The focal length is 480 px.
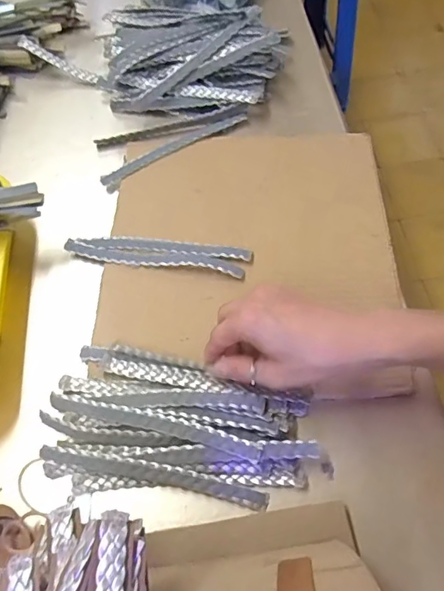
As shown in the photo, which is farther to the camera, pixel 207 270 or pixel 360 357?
pixel 207 270

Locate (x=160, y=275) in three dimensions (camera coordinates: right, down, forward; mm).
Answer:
(-56, -18, 436)

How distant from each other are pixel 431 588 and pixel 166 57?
0.54 meters

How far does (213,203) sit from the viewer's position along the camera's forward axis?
475 mm

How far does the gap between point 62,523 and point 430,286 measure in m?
1.20

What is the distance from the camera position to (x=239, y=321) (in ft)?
1.08

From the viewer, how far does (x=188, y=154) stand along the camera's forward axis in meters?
0.51

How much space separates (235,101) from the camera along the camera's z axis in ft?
1.71

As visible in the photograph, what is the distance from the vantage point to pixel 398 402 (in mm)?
379

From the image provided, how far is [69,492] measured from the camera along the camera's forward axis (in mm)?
355

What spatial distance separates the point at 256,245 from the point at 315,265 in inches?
2.26

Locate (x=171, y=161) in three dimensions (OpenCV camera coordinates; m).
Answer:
(-0.052, -0.138, 0.496)

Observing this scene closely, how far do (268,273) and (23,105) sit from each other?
375 millimetres

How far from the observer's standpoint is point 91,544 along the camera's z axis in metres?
0.23

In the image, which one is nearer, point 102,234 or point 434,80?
point 102,234

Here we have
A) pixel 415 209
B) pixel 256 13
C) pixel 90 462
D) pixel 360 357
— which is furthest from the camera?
pixel 415 209

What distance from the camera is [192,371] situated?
0.39 m

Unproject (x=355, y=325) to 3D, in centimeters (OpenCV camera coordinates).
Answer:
(9.0, 2.1, 32.4)

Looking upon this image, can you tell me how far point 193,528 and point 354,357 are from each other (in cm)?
16.7

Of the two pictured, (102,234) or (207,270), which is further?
(102,234)

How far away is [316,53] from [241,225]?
285mm

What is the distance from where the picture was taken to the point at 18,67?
0.59 metres

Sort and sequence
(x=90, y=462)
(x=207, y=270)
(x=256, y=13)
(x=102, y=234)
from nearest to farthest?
(x=90, y=462)
(x=207, y=270)
(x=102, y=234)
(x=256, y=13)
